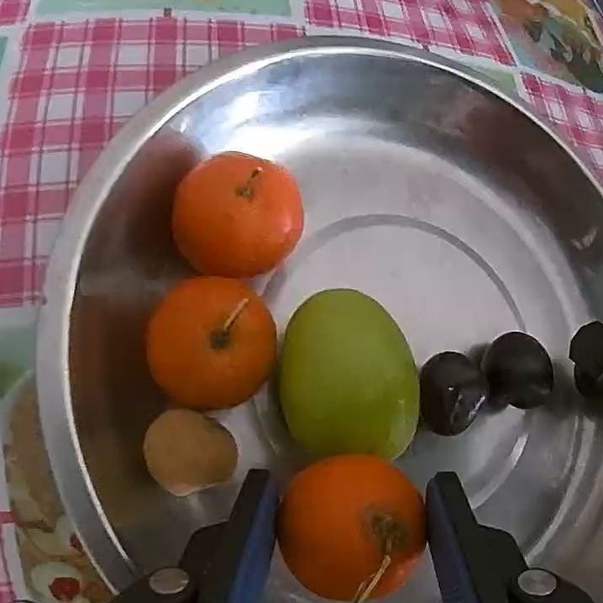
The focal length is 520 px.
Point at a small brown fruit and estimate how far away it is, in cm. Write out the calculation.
Location: (190, 453)
Edges: (173, 408), (203, 487)
Size in the image = sqrt((203 - 173)**2 + (487 - 408)**2) = 85 px
Real size ~ 2.2 cm
Depth = focal length * real size / size in the image = 520 * 2.2 / 85 = 13.5 cm
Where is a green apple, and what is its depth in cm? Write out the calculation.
Location: (348, 369)
Edges: (279, 373), (416, 373)
Size in the image = 416 - 279 = 137 px
Real size ~ 3.8 cm
Depth = focal length * real size / size in the image = 520 * 3.8 / 137 = 14.4 cm
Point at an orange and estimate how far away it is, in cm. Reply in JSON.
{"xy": [353, 517], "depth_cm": 10.8}
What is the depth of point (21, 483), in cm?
12.6
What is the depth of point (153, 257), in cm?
14.7
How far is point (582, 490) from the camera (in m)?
0.196
